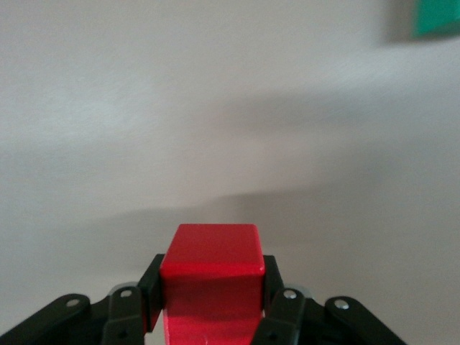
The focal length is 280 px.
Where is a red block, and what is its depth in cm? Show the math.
Position in the image: (213, 267)
Edges: (162, 284), (262, 284)
Span in pixels = 262 - 162 = 100 px
Physical span: about 4.8 cm
Distance from the camera = focal length * physical span / span in pixels = 280 * 4.8 / 100 = 13.4 cm
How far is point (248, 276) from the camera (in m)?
0.130
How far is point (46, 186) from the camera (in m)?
0.244
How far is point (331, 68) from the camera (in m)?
0.229
